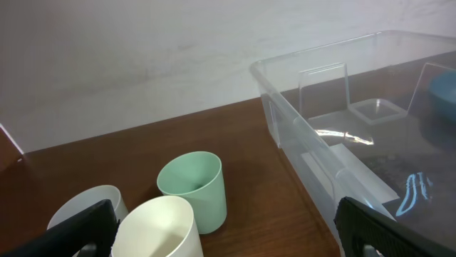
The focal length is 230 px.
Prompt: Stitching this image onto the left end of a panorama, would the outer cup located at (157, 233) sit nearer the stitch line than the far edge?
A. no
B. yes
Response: A

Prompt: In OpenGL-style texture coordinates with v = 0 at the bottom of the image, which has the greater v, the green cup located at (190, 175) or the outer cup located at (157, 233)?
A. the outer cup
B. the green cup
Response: B

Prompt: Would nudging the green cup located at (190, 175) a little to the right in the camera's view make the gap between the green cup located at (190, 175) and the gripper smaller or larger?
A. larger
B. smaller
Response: B

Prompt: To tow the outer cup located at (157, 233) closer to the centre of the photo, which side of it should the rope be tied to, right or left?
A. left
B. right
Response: B

